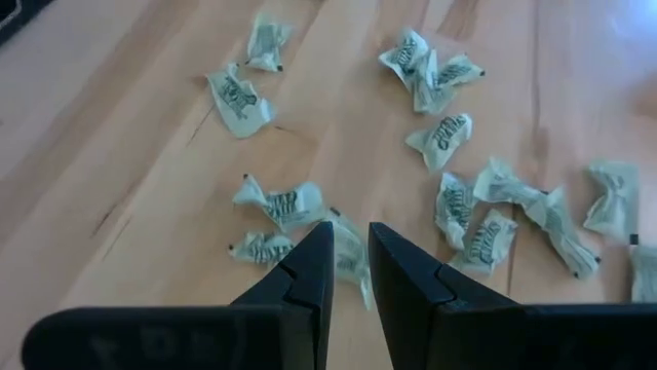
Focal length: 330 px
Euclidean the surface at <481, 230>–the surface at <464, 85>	121 mm
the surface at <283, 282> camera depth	66 mm
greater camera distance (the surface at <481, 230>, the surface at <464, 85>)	The surface at <464, 85>
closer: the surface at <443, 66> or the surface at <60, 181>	The surface at <60, 181>
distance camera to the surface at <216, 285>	175 mm
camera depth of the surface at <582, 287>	196 mm
